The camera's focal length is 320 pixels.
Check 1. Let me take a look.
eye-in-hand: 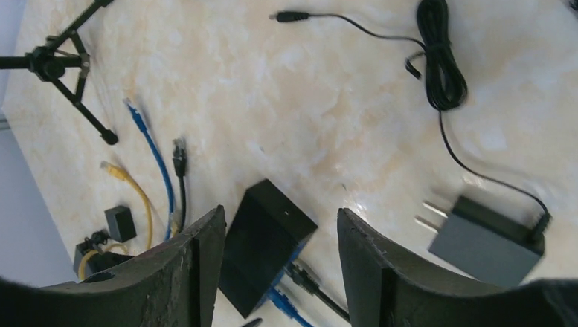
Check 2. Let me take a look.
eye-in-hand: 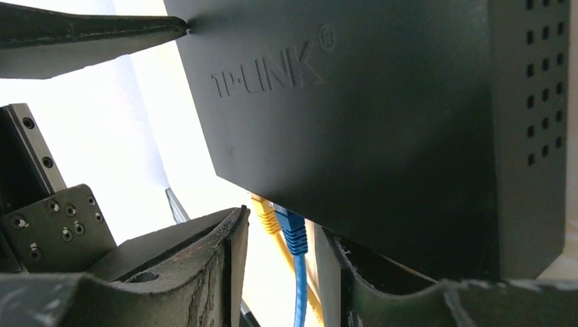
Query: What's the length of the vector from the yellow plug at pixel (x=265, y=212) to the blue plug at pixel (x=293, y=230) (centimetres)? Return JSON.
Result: {"estimate_cm": 2.7}
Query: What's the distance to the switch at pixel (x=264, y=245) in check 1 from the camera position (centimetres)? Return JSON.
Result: {"estimate_cm": 28.4}
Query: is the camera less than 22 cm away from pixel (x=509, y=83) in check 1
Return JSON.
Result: {"estimate": true}
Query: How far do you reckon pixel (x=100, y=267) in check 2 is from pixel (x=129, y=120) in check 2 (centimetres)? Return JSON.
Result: {"estimate_cm": 49.2}
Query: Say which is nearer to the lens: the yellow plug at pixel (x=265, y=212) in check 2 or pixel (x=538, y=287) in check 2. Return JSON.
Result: {"estimate": "pixel (x=538, y=287) in check 2"}
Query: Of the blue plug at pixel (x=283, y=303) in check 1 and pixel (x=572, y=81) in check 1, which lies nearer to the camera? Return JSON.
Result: {"estimate": "pixel (x=572, y=81) in check 1"}
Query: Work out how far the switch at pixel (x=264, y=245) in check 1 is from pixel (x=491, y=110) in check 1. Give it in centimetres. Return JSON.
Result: {"estimate_cm": 19.9}
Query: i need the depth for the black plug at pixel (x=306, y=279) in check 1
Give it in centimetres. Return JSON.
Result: {"estimate_cm": 28.3}
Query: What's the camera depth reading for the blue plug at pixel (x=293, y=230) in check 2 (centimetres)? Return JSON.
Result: {"estimate_cm": 14.7}
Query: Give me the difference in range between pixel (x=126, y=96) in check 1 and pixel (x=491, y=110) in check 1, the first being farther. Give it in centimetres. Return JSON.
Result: {"estimate_cm": 23.1}
